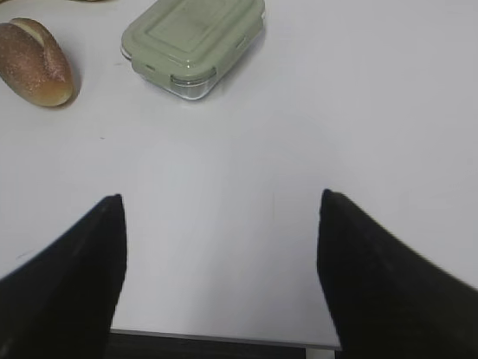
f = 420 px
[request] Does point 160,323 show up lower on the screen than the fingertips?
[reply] Yes.
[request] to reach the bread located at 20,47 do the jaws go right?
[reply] No.
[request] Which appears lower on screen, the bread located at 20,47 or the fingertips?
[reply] The fingertips.
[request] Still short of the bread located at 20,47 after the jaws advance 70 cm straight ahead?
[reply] No.
